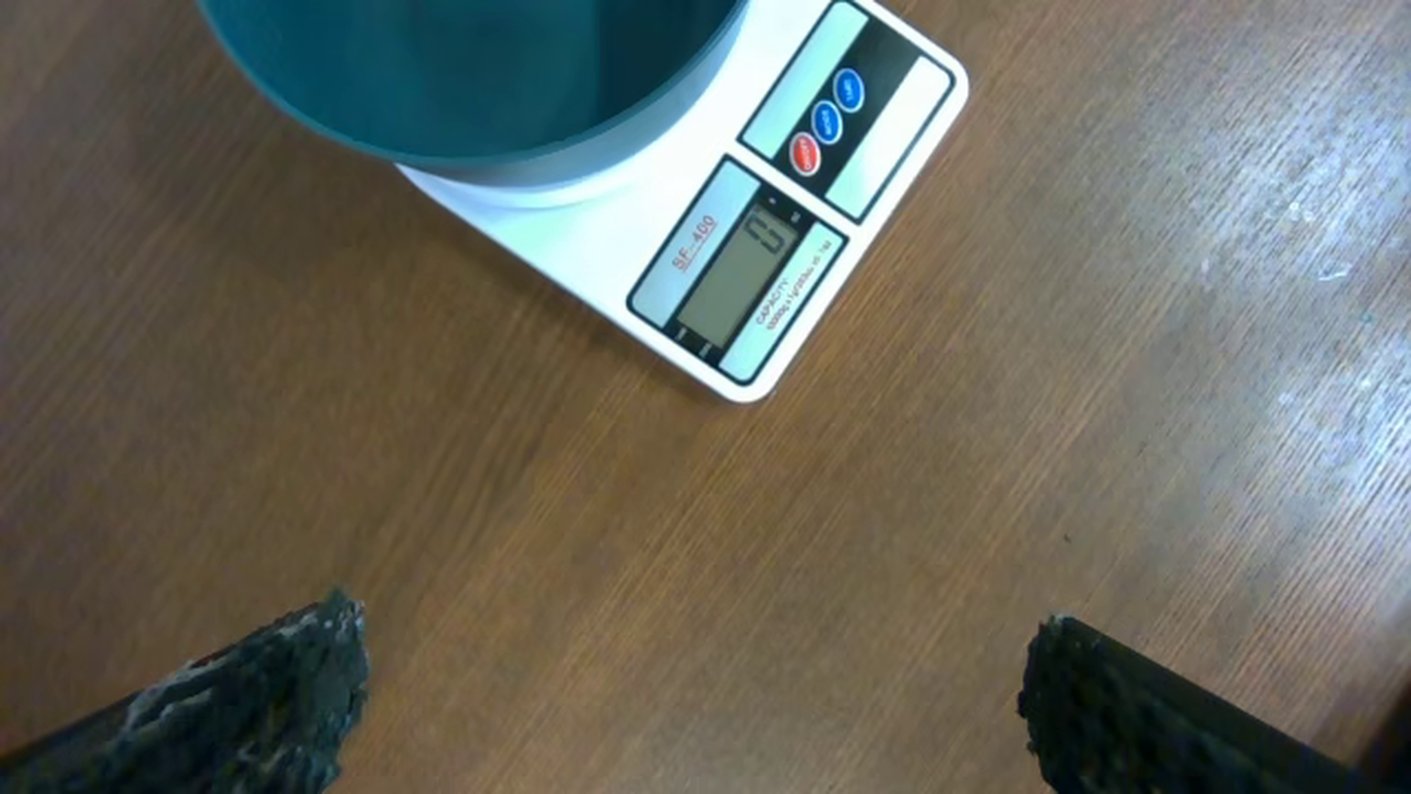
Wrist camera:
- What is the maximum extent of the display, in mm? A rough figure will do.
- 50 mm.
- I need the width of the display. [mm] A rough figure will do.
- 19 mm.
- Checking: how far is the white scale from my camera right now, in mm? A rough figure will do.
- 264 mm.
- Depth estimate for the display, please. [mm] A rough figure will do.
- 265 mm.
